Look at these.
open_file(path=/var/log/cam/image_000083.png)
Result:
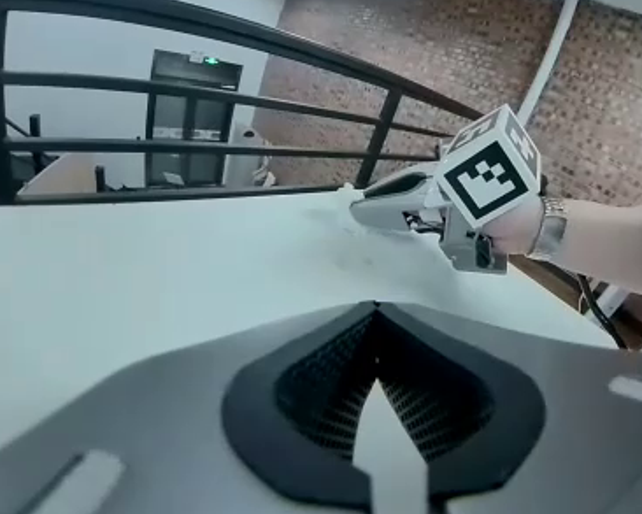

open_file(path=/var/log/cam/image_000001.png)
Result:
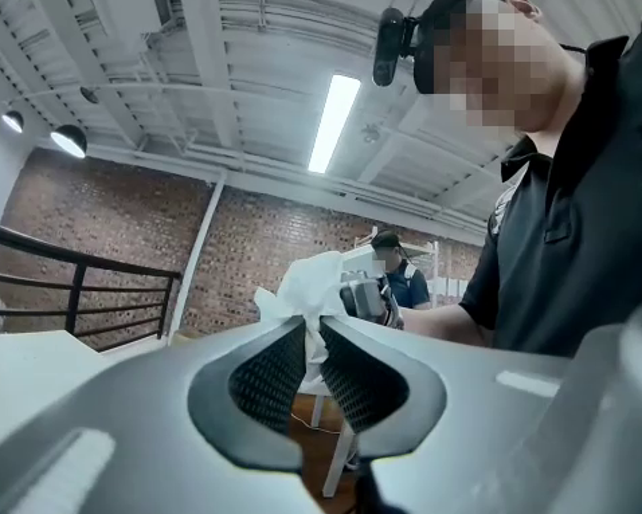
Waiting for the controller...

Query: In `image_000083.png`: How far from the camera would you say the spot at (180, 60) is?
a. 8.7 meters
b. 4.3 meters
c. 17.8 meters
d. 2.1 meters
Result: b. 4.3 meters
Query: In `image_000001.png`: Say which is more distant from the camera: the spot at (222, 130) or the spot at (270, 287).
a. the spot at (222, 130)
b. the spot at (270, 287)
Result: b. the spot at (270, 287)
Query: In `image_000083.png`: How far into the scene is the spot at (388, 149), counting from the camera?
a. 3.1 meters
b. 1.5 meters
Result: a. 3.1 meters
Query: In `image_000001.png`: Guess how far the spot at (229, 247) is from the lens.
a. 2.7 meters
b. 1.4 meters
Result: a. 2.7 meters
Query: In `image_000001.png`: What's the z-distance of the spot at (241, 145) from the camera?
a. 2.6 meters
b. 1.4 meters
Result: a. 2.6 meters
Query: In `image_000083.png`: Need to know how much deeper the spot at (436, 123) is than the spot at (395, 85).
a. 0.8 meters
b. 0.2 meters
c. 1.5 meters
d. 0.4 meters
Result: c. 1.5 meters
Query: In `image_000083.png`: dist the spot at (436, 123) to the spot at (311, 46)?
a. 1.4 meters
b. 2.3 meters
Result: b. 2.3 meters
